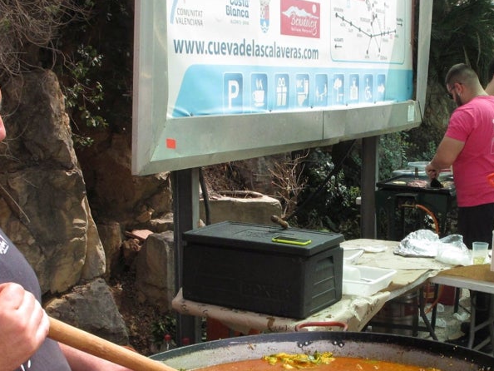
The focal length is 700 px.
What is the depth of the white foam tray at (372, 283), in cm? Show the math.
Edge pixels: (343, 270), (395, 275)
True size ≈ 30.1 cm
Apparent size = √((395 − 343)² + (275 − 270)²) = 52 px
Depth = focal length × true size / apparent size = 700 × 30.1 / 52 = 405.2 cm
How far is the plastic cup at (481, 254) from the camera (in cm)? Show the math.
Edge pixels: (480, 242), (480, 264)
True size ≈ 15.0 cm
Apparent size = 264 − 242 = 22 px
Depth = focal length × true size / apparent size = 700 × 15.0 / 22 = 477.3 cm
